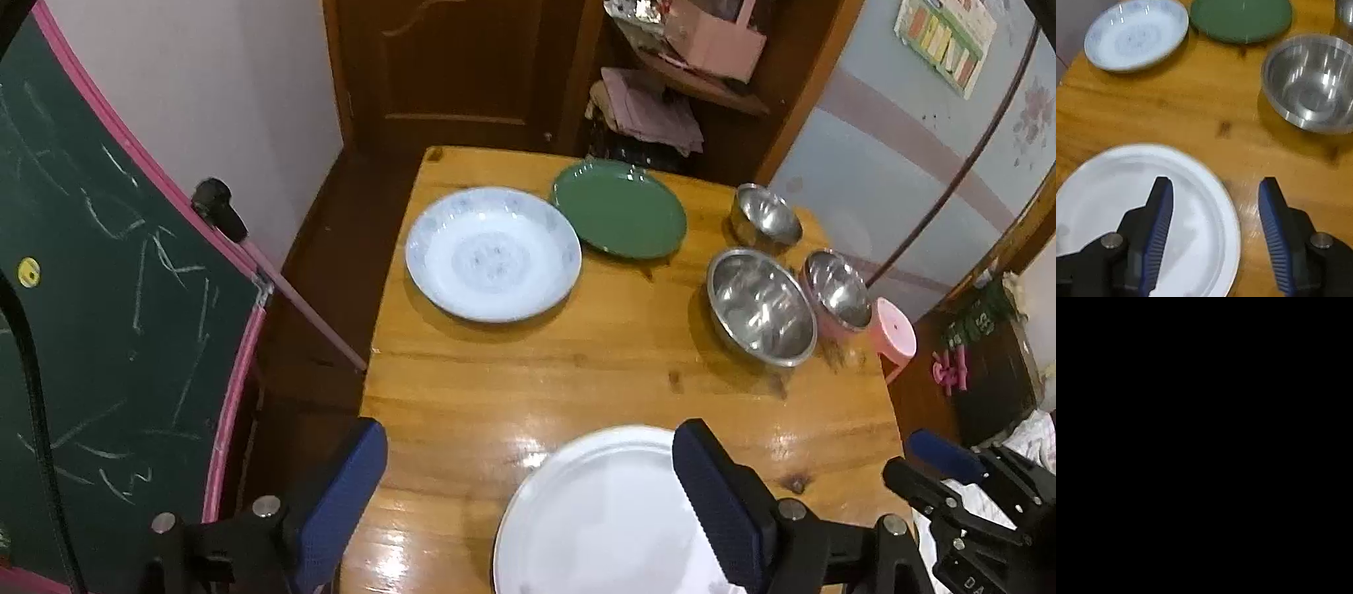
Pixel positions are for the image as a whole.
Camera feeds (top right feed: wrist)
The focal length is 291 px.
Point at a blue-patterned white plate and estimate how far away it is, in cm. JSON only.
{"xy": [1136, 32], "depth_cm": 47.6}
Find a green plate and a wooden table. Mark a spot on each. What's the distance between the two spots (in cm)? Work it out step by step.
Green plate: pixel (1240, 11), depth ≈ 48.7 cm
Wooden table: pixel (1333, 186), depth ≈ 31.0 cm
Difference across the image ≈ 27.8 cm
Depth difference = 48.7 − 31.0 = 17.7 cm
Distance = √(difference across the image² + depth difference²) = √(27.8² + 17.7²) = 33.0 cm
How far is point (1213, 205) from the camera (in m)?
0.29
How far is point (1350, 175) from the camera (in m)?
0.32
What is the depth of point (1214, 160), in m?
0.34
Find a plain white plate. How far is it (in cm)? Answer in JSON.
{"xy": [1192, 241], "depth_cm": 28.2}
